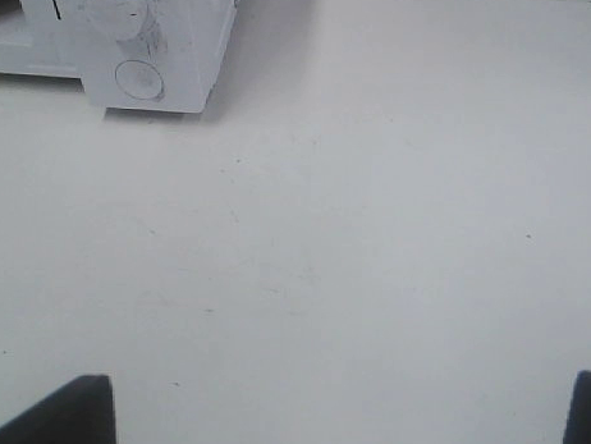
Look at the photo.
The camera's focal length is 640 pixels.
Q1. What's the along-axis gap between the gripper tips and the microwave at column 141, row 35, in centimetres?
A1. Close to 39.4 cm.

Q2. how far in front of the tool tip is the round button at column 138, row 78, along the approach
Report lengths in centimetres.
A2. Around 41.5 cm forward.

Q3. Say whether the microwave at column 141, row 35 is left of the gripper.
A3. Yes

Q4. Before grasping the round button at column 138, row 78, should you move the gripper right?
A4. No

